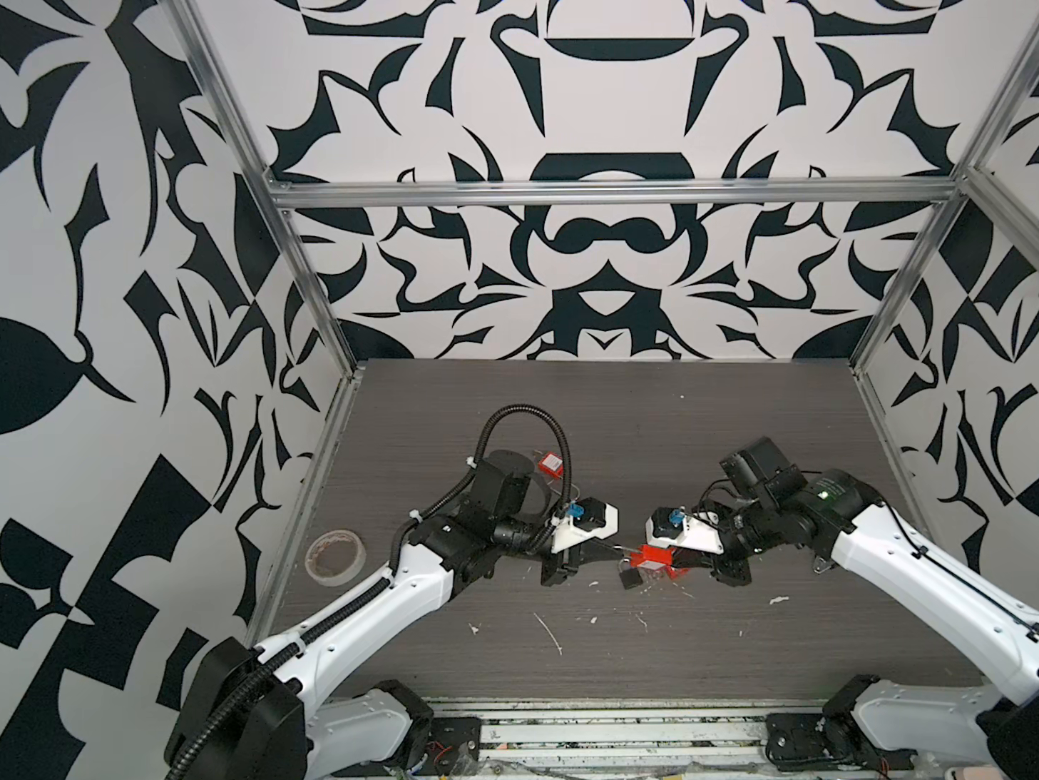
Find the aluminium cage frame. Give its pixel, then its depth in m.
(957, 186), 0.939 m
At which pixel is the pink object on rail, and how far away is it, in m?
(971, 778), 0.702 m
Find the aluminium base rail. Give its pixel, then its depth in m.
(463, 766), 0.732 m
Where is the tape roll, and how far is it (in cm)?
(360, 553), 92.7 cm
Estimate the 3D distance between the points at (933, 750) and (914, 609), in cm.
19.2
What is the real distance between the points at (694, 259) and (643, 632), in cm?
71.4
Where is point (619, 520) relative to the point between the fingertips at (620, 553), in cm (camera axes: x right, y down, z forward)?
-0.7, -6.1, -8.9
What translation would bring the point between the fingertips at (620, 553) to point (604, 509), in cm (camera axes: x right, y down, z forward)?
-2.5, -7.5, -9.6
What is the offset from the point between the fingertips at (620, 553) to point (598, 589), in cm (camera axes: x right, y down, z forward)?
-2.3, 10.5, 18.2
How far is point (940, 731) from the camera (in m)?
0.534
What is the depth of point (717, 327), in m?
1.230
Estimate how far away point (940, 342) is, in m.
1.016
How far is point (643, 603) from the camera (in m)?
0.890
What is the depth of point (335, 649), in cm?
45.4
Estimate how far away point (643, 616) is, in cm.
87.9
